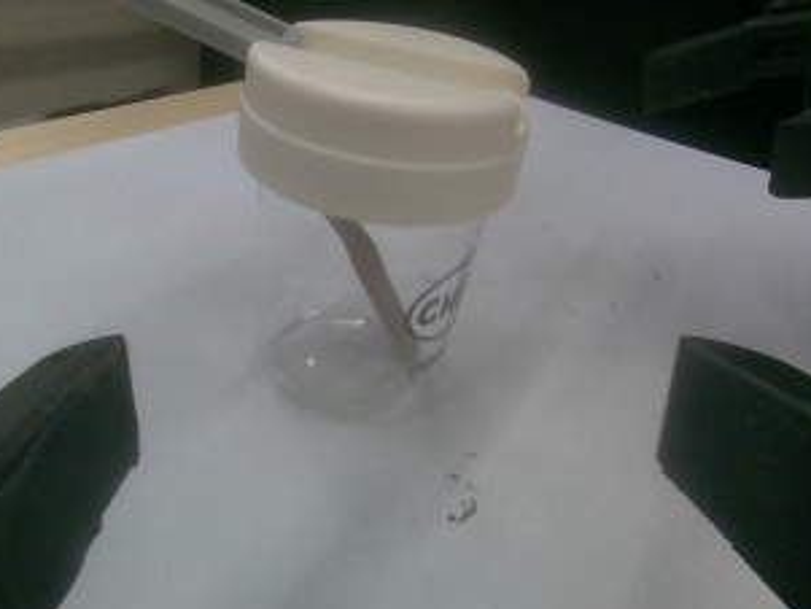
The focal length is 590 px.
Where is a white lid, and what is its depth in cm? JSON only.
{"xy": [381, 127], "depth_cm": 13.2}
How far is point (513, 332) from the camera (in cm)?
26.0
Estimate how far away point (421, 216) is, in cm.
14.7
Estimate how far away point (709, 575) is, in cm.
17.6
